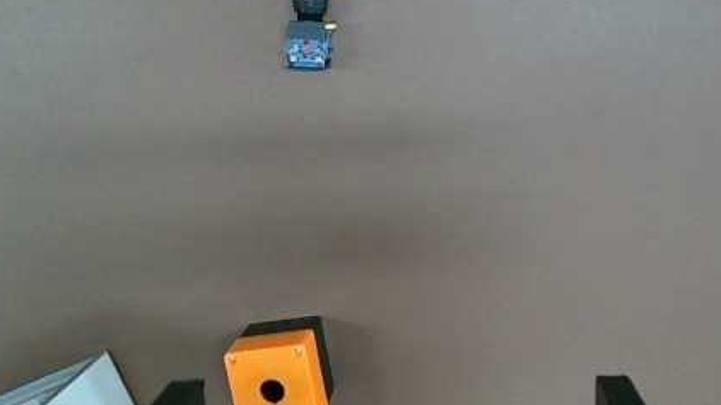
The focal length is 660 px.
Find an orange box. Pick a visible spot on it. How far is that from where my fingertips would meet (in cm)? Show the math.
Where the fingertips would meet: at (401, 387), depth ≈ 16.4 cm
Orange box: at (279, 378), depth ≈ 56.4 cm
Forward = object depth - fingertip depth = 56.4 - 16.4 = 40.0 cm
Right of the fingertips ≈ -13.1 cm
Down from the fingertips ≈ 13.9 cm
Straight-line distance = sqrt(forward^2 + right^2 + down^2) = sqrt(40.0^2 + (-13.1)^2 + 13.9^2) = 44.3 cm
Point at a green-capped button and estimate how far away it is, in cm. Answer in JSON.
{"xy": [308, 23], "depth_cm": 54.9}
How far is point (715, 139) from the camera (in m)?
0.577
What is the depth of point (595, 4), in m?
0.564
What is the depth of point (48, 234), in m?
0.616
